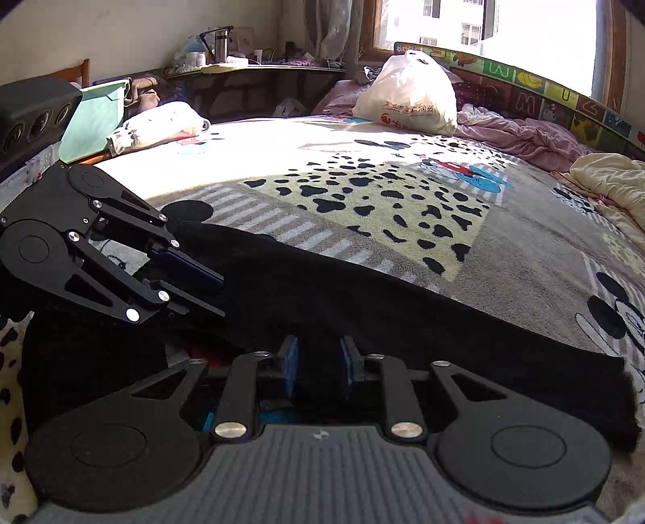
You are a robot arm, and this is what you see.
Of the two, pixel x=398, y=324 and the green bin seen at x=93, y=120, which is closest to the camera? Use a full sentence.
In the depth comparison of pixel x=398, y=324 and the green bin seen at x=93, y=120, the closer one is pixel x=398, y=324.

Please report the distance between the lens and the white plastic bag seen at x=406, y=97. Use a full sentence.
In this image, the depth of the white plastic bag seen at x=406, y=97 is roughly 88.4cm.

Report the depth value at pixel x=221, y=53. Tell me briefly.
The camera sees pixel x=221, y=53 at a depth of 124.3cm.

Is the gap between the camera and pixel x=205, y=112 smaller than 290cm?
Yes.

Could you estimate how far pixel x=511, y=359 is from the camera? Tell me briefly.
Pixel x=511, y=359 lies at roughly 17.3cm from the camera.

Find the depth of pixel x=561, y=358. Tell me briefly.
Looking through the camera, pixel x=561, y=358 is about 17.4cm away.

Distance of pixel x=174, y=252 from the lens? Tell me briefly.
Looking through the camera, pixel x=174, y=252 is about 18.5cm away.

